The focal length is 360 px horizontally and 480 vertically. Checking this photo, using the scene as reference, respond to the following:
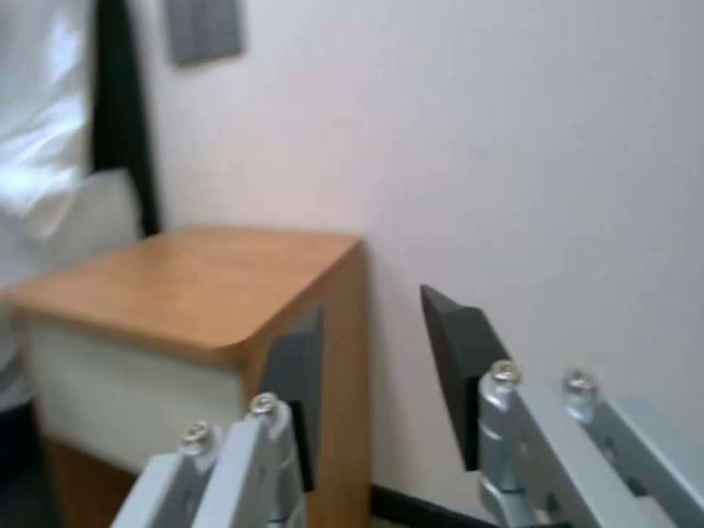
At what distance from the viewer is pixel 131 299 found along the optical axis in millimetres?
411

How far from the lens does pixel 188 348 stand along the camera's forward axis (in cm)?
32.3

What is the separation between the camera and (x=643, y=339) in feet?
1.59

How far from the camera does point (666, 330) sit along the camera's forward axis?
47.2 centimetres

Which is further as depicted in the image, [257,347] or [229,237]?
[229,237]

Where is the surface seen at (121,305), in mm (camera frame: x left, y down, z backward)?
(260, 33, -400)

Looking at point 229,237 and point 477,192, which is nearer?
point 477,192

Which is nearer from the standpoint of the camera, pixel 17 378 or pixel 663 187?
pixel 663 187

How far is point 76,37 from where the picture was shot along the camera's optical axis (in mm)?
625

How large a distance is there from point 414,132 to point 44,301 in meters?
0.51

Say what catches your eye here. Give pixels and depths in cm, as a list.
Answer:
- table (199, 285): 44.0 cm

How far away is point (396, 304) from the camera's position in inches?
24.20

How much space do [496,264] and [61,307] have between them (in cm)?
56.1

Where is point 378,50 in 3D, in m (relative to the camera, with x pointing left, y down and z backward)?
(-0.038, -0.244, -0.537)

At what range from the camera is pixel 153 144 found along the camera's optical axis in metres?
0.75

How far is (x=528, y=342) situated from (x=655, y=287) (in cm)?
16.5

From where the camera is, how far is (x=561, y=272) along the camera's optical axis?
0.51m

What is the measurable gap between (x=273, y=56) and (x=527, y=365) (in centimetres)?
55.7
